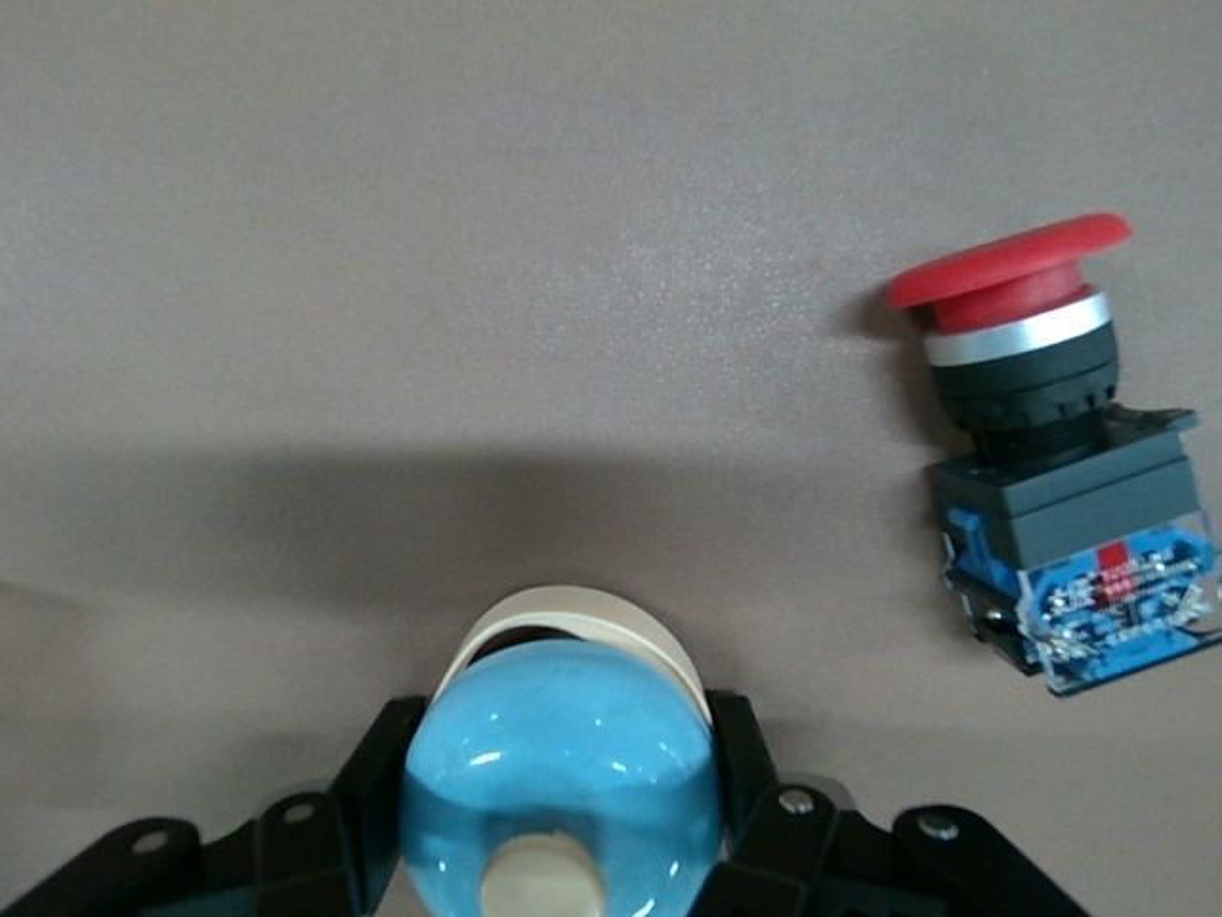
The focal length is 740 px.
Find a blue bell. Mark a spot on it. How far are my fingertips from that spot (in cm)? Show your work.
Where the fingertips would meet: pixel (566, 730), depth ≈ 16.4 cm
Blue bell: pixel (562, 797), depth ≈ 11.3 cm
Ahead = object depth - fingertip depth = 11.3 - 16.4 = -5.1 cm
Right of the fingertips ≈ 0.3 cm
Down from the fingertips ≈ -0.8 cm
Total distance = √(ahead² + right² + down²) = √((-5.1)² + 0.3² + (-0.8)²) = 5.2 cm
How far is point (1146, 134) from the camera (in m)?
0.14
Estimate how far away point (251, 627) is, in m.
0.15
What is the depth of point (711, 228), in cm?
14.1
